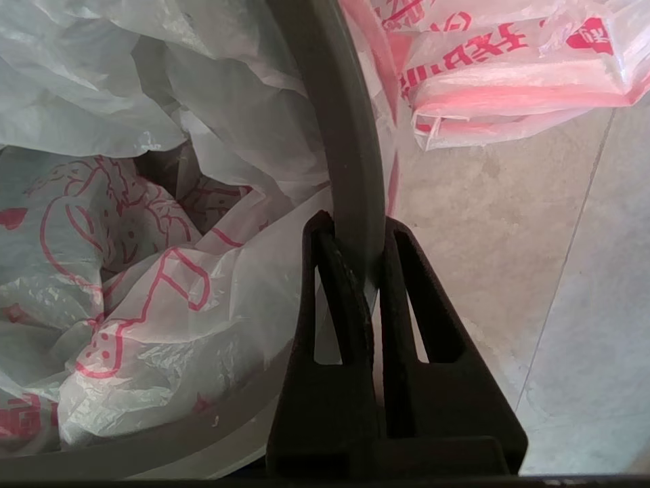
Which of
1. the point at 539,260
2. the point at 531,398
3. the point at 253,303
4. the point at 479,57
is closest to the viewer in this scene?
the point at 253,303

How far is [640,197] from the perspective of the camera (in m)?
0.478

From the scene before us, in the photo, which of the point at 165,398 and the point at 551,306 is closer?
the point at 165,398

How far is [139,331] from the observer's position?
0.488 ft

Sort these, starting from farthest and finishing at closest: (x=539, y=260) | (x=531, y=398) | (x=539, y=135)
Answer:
(x=531, y=398), (x=539, y=260), (x=539, y=135)

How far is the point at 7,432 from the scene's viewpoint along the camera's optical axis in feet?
0.534

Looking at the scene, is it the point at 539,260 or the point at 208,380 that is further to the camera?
the point at 539,260

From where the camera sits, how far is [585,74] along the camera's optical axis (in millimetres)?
234

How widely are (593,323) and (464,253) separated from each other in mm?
251

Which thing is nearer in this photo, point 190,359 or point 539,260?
point 190,359

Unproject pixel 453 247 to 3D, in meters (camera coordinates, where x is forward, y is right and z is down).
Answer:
(0.487, 0.144, 0.004)

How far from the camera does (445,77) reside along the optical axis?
23.5 cm

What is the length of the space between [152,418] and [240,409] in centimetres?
3.2

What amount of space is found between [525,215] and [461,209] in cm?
7.7

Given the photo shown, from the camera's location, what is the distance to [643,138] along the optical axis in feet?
1.427

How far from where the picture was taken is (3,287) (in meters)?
0.177

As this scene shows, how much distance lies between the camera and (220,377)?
147 mm

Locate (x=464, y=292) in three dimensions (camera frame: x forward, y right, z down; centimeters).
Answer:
(52.7, 17.0, 5.9)

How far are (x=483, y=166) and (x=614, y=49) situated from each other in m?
0.204

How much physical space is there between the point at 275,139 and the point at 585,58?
0.644 feet

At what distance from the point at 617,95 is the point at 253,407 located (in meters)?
0.254

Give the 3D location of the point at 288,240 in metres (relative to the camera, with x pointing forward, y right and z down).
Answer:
(0.137, -0.012, -0.001)

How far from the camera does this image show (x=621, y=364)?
0.650 m
